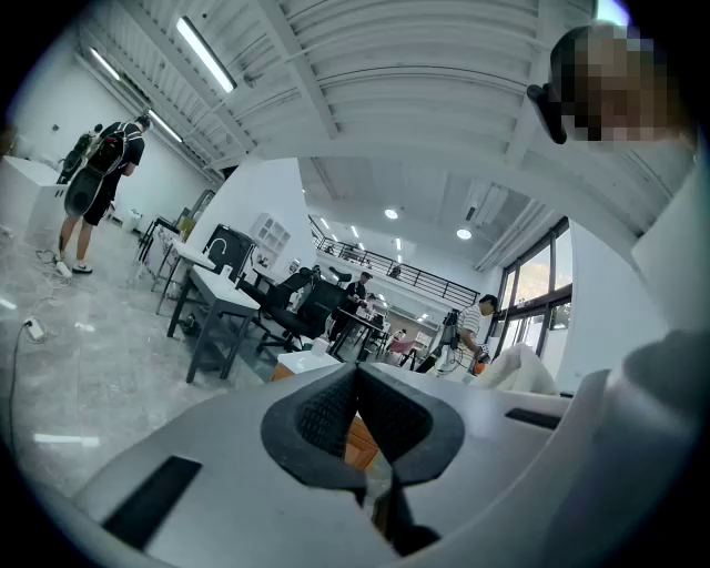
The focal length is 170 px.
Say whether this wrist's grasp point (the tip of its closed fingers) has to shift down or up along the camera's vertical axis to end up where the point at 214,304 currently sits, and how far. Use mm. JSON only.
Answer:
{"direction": "down", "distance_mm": 113}

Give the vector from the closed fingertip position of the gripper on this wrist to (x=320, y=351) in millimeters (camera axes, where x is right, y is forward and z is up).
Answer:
(-235, 894, -389)

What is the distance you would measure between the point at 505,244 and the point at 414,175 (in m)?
3.98

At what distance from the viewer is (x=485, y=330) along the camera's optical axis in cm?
506.3

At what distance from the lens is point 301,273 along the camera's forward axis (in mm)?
2523

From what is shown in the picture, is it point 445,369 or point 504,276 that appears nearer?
point 445,369

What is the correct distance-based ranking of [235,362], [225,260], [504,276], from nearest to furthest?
[235,362], [225,260], [504,276]

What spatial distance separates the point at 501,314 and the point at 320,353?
636.1 cm

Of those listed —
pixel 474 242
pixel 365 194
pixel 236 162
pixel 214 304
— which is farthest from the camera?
pixel 365 194

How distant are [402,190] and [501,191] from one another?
3653 millimetres

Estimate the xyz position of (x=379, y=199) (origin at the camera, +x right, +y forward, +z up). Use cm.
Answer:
(110.8, 721.2, 380.4)

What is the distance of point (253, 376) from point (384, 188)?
24.397 ft

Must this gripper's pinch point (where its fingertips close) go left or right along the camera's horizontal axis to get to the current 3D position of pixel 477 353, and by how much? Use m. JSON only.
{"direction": "right", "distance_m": 1.400}

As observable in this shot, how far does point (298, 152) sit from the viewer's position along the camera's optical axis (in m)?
2.01

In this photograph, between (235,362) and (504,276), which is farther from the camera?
(504,276)

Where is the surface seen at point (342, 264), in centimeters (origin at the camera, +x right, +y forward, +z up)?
(-62.9, 765.2, 78.4)

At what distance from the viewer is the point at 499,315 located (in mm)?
4682

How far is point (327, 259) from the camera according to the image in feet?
25.56

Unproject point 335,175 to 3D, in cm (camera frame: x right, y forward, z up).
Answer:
(-95.0, 705.4, 496.2)

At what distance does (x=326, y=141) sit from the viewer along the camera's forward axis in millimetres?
1744

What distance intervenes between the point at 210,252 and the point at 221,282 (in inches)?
46.99

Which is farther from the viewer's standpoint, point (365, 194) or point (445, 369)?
point (365, 194)

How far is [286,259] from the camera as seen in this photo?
4.97 m

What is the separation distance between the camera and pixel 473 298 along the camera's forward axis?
6.25 meters

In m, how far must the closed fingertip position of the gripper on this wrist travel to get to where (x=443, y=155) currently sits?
1.94

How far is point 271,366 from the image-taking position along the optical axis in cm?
143.1

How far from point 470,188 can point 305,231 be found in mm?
5522
